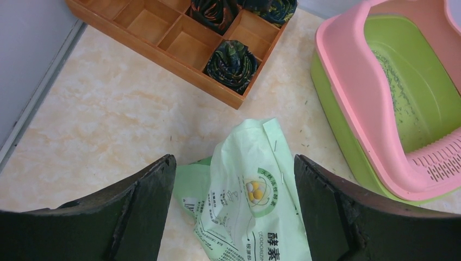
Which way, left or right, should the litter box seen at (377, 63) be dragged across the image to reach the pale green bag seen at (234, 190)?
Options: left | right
left

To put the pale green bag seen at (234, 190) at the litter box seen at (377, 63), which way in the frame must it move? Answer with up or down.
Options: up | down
up

